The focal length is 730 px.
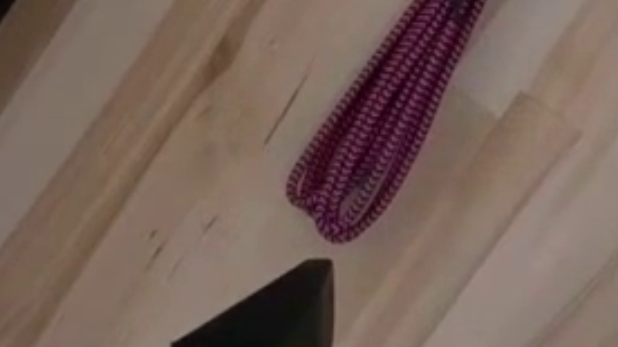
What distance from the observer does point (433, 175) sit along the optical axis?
0.823 ft

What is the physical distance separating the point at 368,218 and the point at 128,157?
0.084 m

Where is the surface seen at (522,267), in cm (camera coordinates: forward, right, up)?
(25.1, 7.7, -3.4)

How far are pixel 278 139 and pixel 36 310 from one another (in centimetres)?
10.3

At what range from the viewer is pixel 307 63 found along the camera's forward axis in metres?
0.251

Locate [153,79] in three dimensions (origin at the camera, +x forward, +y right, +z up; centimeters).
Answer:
(25.7, -5.1, 3.2)

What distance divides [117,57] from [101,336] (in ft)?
0.320

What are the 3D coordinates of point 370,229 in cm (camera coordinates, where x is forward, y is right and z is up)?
(25.5, 2.2, -2.0)

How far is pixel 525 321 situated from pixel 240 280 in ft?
0.336

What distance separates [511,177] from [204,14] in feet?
0.389

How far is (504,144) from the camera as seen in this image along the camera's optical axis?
0.811 ft

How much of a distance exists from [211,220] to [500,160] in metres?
0.103

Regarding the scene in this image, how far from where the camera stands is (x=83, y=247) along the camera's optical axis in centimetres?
26.6

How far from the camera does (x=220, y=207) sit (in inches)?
10.21

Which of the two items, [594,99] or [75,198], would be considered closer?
[594,99]

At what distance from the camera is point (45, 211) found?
26.5 centimetres

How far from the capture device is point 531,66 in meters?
0.243

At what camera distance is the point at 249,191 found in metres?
0.258

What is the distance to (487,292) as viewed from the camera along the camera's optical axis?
9.99 inches
